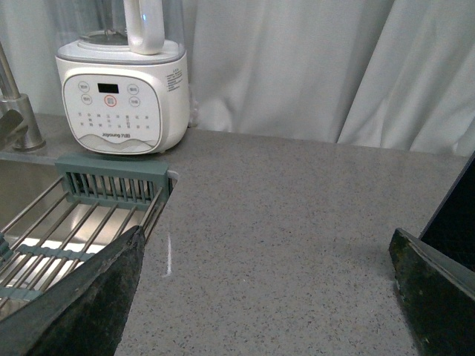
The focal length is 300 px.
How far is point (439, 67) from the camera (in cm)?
56.7
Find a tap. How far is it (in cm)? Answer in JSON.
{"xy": [18, 126], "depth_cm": 51.0}
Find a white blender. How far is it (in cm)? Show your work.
Location: (124, 76)
Opposite edges: (60, 77), (187, 77)
Size in pixels = 187 - 60 = 127 px
Actual size: about 19.9 cm
Depth = focal length * actual size / size in pixels = 300 * 19.9 / 127 = 47.0 cm
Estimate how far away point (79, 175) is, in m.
0.54
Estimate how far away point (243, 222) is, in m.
0.42
